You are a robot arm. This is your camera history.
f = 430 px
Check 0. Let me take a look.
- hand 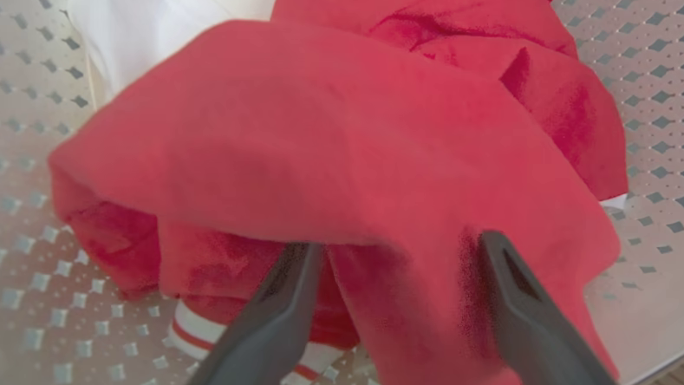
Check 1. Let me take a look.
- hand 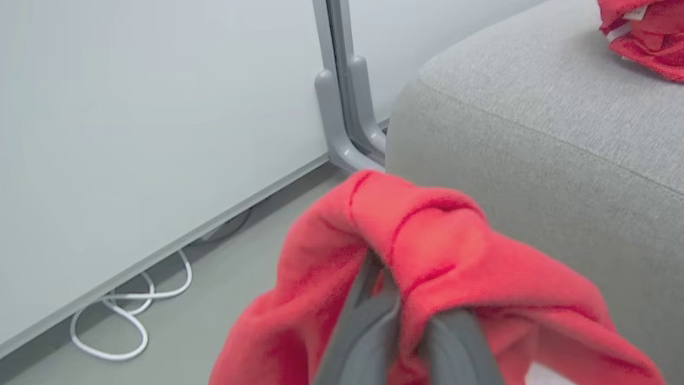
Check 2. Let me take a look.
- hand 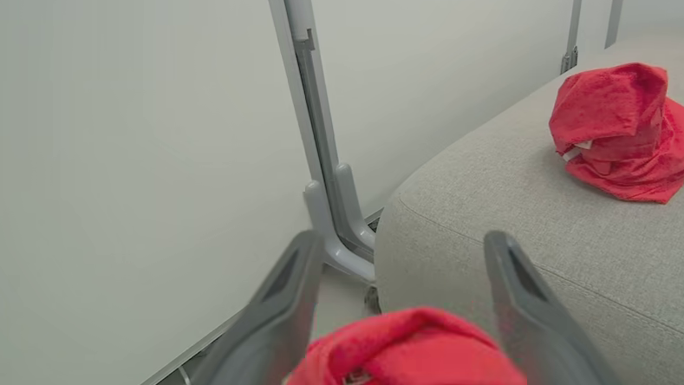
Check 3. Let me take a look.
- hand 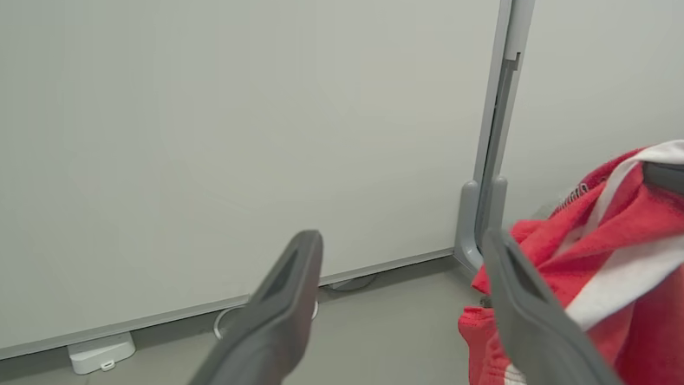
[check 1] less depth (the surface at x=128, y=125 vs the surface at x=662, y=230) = the surface at x=662, y=230
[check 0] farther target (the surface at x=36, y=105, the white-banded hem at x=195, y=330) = the surface at x=36, y=105
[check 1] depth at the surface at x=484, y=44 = 51.7 cm
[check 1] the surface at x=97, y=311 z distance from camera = 75.4 cm
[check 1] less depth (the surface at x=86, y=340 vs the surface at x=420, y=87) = the surface at x=420, y=87
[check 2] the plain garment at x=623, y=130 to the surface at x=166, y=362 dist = 74.8 cm
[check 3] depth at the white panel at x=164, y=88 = 63.7 cm
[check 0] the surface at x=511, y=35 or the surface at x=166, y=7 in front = the surface at x=511, y=35
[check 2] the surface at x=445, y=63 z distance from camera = 99.2 cm
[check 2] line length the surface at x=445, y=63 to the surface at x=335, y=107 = 33.7 cm
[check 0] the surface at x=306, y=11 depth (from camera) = 18.7 cm
